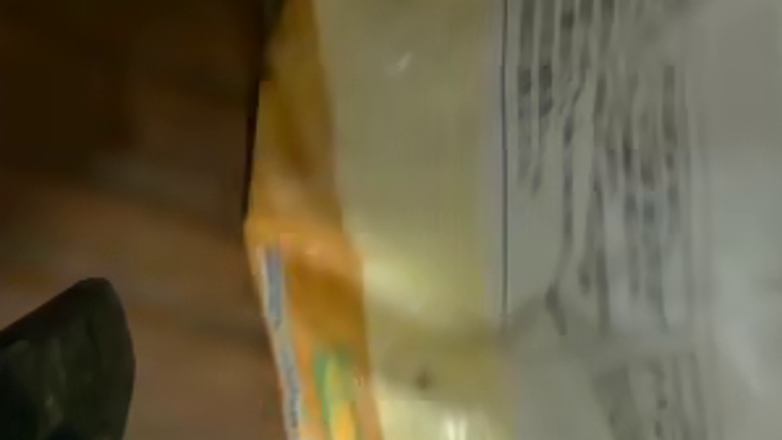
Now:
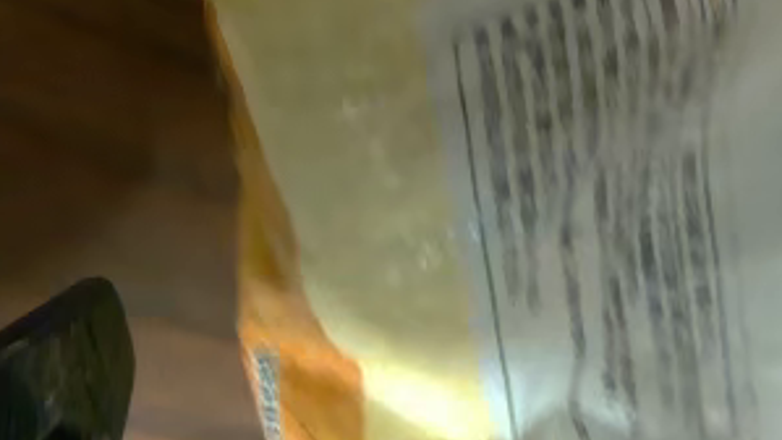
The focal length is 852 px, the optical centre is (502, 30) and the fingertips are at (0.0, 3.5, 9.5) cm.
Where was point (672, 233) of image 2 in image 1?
[651, 137]
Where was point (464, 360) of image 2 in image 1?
[472, 244]
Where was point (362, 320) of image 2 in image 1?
[384, 204]
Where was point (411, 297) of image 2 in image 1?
[435, 179]
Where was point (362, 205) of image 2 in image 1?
[405, 86]
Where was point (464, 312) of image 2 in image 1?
[479, 197]
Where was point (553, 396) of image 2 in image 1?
[538, 285]
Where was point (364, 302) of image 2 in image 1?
[391, 183]
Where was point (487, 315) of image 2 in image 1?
[498, 201]
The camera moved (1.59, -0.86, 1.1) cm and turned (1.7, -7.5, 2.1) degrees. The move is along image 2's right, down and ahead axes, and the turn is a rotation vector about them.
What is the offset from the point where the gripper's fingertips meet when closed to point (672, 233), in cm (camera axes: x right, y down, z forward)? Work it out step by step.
In image 1: (651, 137)
Lens distortion: small
Without the rotation = (651, 137) rotated by (-1.7, 7.5, -2.1) degrees = (775, 159)
Disparity in x = 775 − 672 = 103 px
Pixels from centre = 775 − 502 = 273 px
Depth = (focal length × move right − pixels from centre × move ahead) ÷ disparity = (852 × 1.59 − 273 × 1.1) ÷ 103 = (1354.68 − 300.3) ÷ 103 = 1054.38 ÷ 103 = 10.2 cm
Right of the camera = (x − centre x) × depth ÷ focal length = (672 − 502) × 10.2 ÷ 852 = 2.0 cm
Down from the camera = (y − centre y) × depth ÷ focal length = (233 − 30) × 10.2 ÷ 852 = 2.4 cm
Offset = (right, down, depth) − fingertips = (2.0, 2.4, 10.2) − (0.0, 3.5, 9.5) = (2.0, -1.1, 0.7) cm
Would the fingertips close on that exact spot? maybe
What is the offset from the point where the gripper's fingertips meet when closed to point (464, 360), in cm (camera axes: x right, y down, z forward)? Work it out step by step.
In image 1: (472, 244)
Lens distortion: small
Without the rotation = (472, 244) rotated by (-1.7, 7.5, -2.1) degrees = (592, 271)
Disparity in x = 592 − 464 = 128 px
Pixels from centre = 592 − 502 = 90 px
Depth = (focal length × move right − pixels from centre × move ahead) ÷ disparity = (852 × 1.59 − 90 × 1.1) ÷ 128 = (1354.68 − 99) ÷ 128 = 1255.68 ÷ 128 = 9.8 cm
Right of the camera = (x − centre x) × depth ÷ focal length = (464 − 502) × 9.8 ÷ 852 = -0.4 cm
Down from the camera = (y − centre y) × depth ÷ focal length = (360 − 30) × 9.8 ÷ 852 = 3.8 cm
Offset = (right, down, depth) − fingertips = (-0.4, 3.8, 9.8) − (0.0, 3.5, 9.5) = (-0.4, 0.3, 0.3) cm
Would the fingertips close on that exact spot? yes
